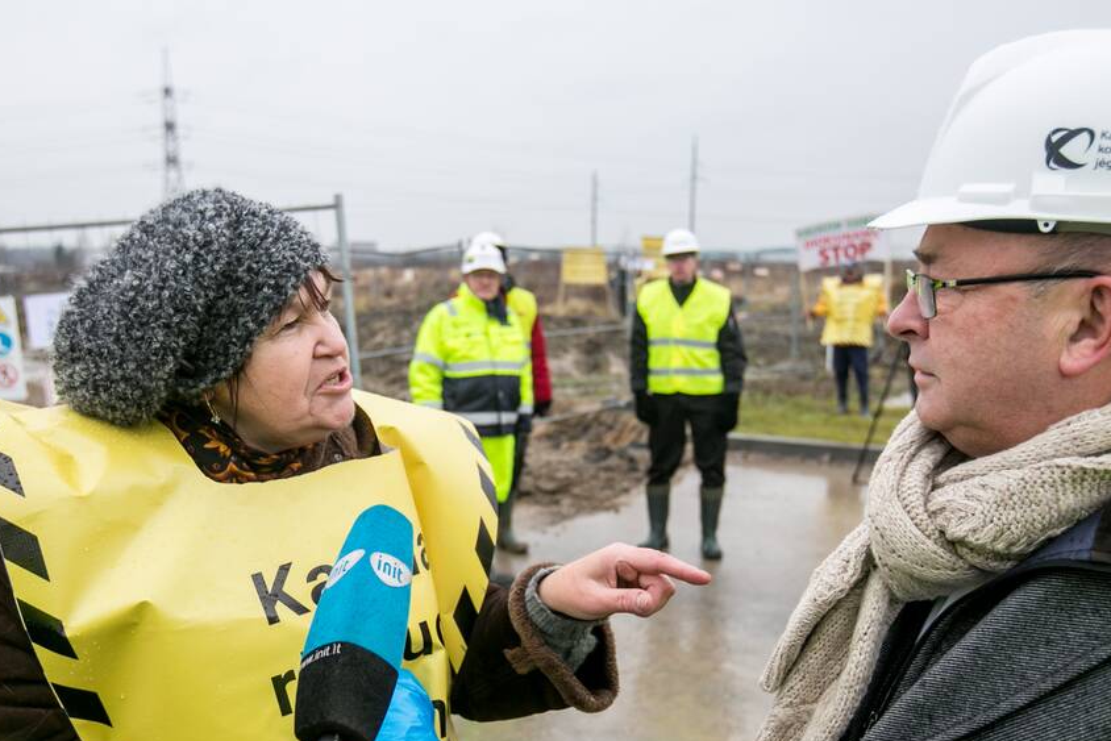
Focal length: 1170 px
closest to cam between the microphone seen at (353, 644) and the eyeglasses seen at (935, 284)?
microphone

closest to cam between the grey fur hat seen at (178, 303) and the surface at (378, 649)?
surface at (378, 649)

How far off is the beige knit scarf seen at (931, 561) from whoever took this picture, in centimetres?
89.8

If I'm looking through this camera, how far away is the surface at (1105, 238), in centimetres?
87.5

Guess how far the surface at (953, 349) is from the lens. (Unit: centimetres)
92.4

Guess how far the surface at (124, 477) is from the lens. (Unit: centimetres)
95.8

